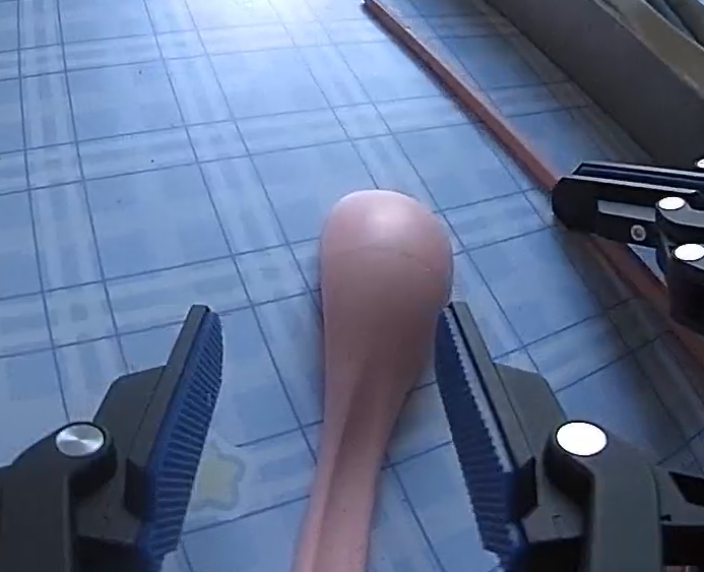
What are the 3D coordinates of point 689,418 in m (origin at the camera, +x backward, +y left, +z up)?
(-0.171, -0.103, -0.045)

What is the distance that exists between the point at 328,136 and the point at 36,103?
0.097m

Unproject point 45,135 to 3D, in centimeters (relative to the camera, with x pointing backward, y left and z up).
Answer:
(-16.9, 9.3, 4.2)

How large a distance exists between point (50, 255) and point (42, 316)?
18 millimetres

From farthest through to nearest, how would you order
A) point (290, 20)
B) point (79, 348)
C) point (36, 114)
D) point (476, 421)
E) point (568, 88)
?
point (568, 88) > point (290, 20) > point (36, 114) > point (79, 348) > point (476, 421)

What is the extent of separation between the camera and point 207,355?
0.370 ft

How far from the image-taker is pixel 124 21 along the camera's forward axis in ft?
0.676

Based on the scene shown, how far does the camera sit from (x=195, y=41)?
20.9 cm

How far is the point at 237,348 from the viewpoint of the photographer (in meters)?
0.151

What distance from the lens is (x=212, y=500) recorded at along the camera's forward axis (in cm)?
12.9

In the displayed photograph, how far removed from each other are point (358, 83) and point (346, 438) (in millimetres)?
134

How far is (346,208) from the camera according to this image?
16.4 cm

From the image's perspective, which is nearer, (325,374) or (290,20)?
(325,374)

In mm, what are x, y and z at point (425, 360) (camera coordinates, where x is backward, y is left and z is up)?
(-155, -18, -19)

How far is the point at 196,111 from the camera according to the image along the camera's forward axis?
19.1cm

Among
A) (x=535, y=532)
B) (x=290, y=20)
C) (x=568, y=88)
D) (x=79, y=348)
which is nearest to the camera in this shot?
(x=535, y=532)

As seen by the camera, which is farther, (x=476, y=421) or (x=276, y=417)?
(x=276, y=417)

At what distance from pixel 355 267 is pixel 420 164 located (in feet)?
0.214

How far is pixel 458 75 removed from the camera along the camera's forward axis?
0.231 meters

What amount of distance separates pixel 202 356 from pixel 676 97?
20.3cm

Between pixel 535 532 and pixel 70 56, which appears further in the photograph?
pixel 70 56

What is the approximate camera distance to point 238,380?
147mm

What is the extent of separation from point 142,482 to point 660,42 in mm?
282
